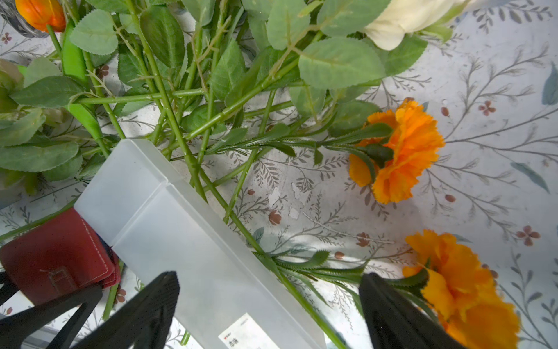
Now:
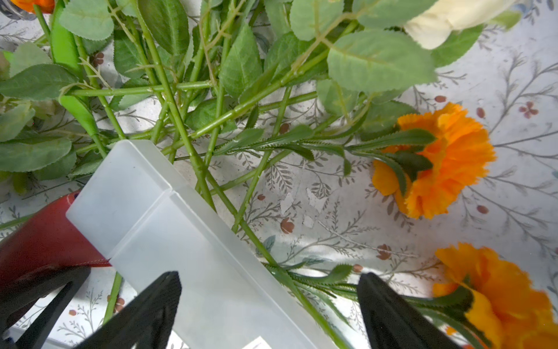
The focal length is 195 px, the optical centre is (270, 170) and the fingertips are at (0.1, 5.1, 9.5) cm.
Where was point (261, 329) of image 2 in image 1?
[249, 307]
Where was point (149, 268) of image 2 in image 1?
[148, 254]
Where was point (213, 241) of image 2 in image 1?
[206, 228]
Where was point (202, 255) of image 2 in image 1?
[195, 243]
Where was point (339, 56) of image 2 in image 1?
[308, 61]
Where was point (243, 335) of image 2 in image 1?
[232, 313]
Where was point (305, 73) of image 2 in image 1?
[282, 78]
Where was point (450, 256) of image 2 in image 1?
[418, 241]
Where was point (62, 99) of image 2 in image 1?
[70, 107]
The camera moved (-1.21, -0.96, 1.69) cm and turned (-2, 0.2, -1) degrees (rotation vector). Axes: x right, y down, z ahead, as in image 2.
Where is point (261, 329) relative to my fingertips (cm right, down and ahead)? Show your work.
Match in image 1: (249, 307)
Lens distortion: small
Corrected for the turn = (249, 307) rotated by (2, -0.2, 1) degrees = (247, 297)
Shift in y = 297 − 329 = -32 px
Pixels from centre = 297 − 170 = 127 px
Depth = (focal length × move down − pixels from centre × move ahead) / shift = (195 × (-0.96) − 127 × 1.69) / (-32) = (-187.2 − 214.63) / (-32) = -401.83 / (-32) = 12.6 cm
Right of the camera ≈ -0.5 cm
Down from the camera ≈ 9.5 cm
Offset = (right, down, depth) − fingertips = (-0.5, 9.5, 12.6) − (0.1, 5.1, 9.5) = (-0.6, 4.4, 3.1) cm
Is that point where the fingertips would close? no
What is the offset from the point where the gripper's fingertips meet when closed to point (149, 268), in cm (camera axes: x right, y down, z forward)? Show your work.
Match in image 1: (148, 254)
Lens distortion: small
Corrected for the turn = (148, 254) rotated by (2, -0.2, 1) degrees = (147, 244)
Shift in y = 244 − 268 = -24 px
Pixels from centre = 244 − 170 = 74 px
Depth = (focal length × move down − pixels from centre × move ahead) / shift = (195 × (-0.96) − 74 × 1.69) / (-24) = (-187.2 − 125.06) / (-24) = -312.26 / (-24) = 13.0 cm
Right of the camera ≈ -8.0 cm
Down from the camera ≈ 6.1 cm
Offset = (right, down, depth) − fingertips = (-8.0, 6.1, 13.0) − (0.1, 5.1, 9.5) = (-8.1, 1.0, 3.5) cm
Is that point where the fingertips would close? no
